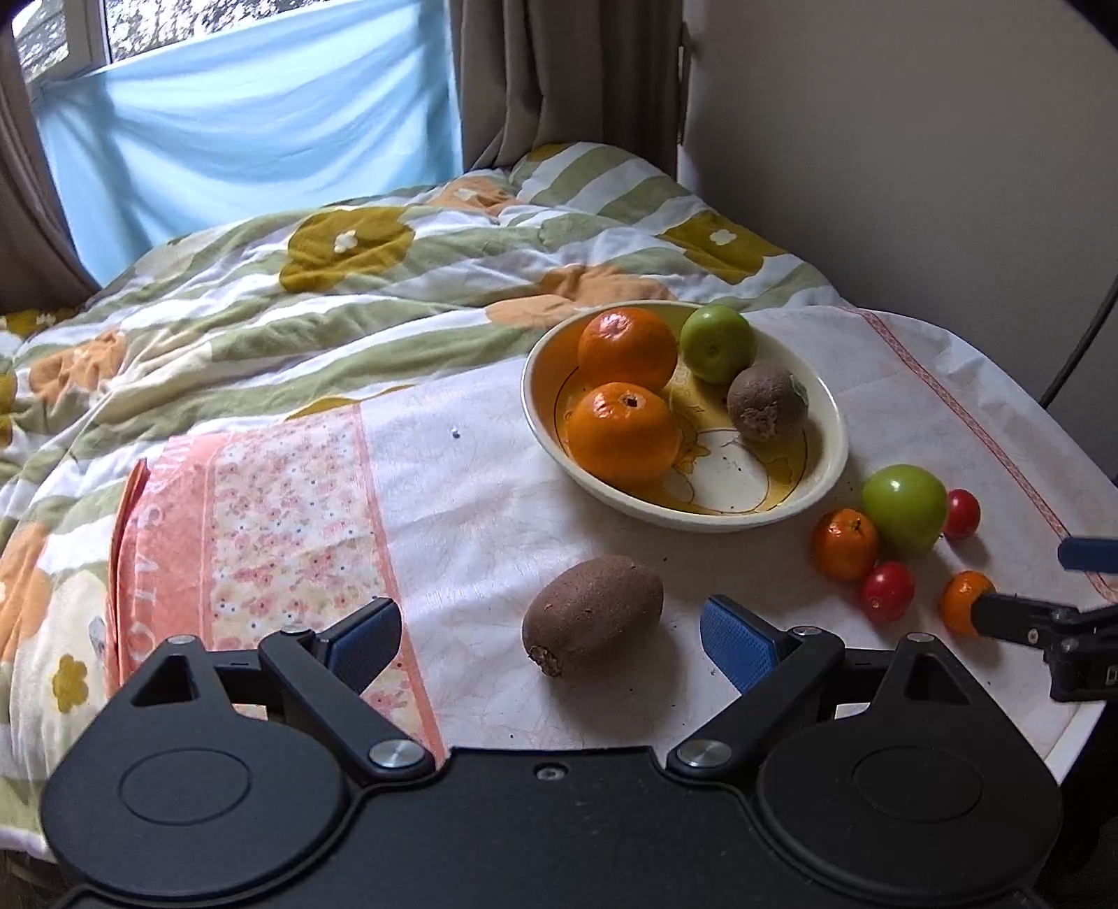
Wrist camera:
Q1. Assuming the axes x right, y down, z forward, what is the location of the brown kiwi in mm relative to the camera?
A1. [16, 52, 203]

